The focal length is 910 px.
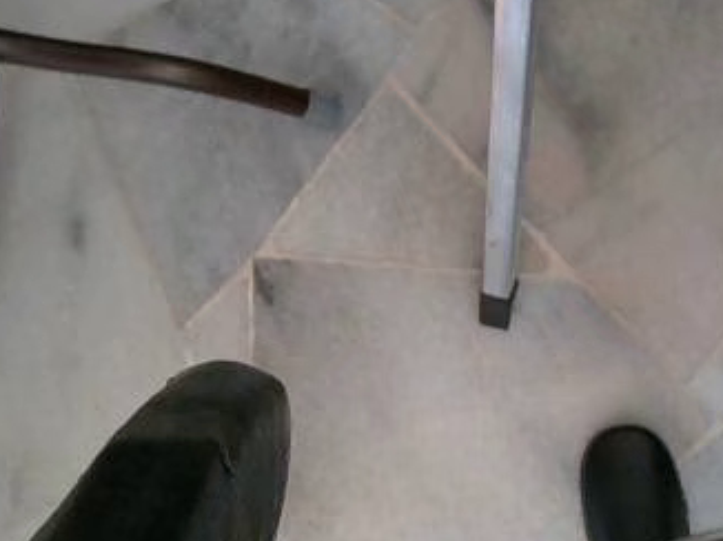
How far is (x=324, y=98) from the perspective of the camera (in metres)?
0.674

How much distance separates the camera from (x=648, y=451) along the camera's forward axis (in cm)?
58.2

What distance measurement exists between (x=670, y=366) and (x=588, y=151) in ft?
0.535

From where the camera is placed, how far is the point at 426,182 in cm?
65.0

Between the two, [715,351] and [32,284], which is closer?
[715,351]

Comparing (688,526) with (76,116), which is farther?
(76,116)

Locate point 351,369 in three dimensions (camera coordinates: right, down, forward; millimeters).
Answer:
(-6, 72, 653)

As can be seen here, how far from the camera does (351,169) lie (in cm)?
66.4

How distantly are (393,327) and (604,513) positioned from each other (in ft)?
0.651

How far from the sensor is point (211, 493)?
7.0cm

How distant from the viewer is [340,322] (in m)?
0.657

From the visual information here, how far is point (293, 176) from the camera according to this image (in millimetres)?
674

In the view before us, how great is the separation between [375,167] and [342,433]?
195 millimetres

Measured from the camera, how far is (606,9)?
2.074ft

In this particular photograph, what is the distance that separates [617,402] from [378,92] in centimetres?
28.3

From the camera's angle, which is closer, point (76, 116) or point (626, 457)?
point (626, 457)

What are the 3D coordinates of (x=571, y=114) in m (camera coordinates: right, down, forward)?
(0.150, -0.112, 0.631)
